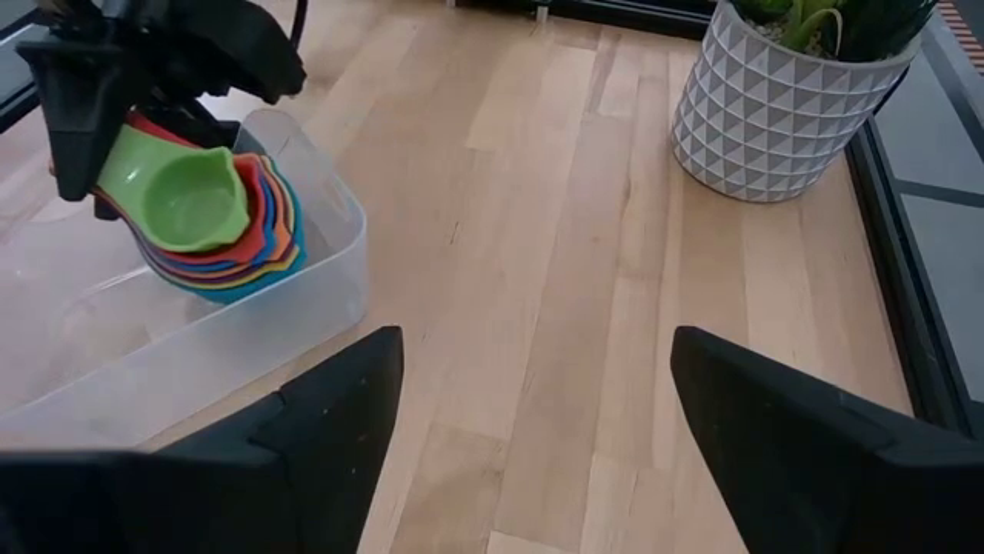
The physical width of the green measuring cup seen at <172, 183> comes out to 3.0 inches.
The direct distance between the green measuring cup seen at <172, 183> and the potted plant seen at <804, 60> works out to 15.2 inches.
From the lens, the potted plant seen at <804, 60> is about 12.3 inches away.
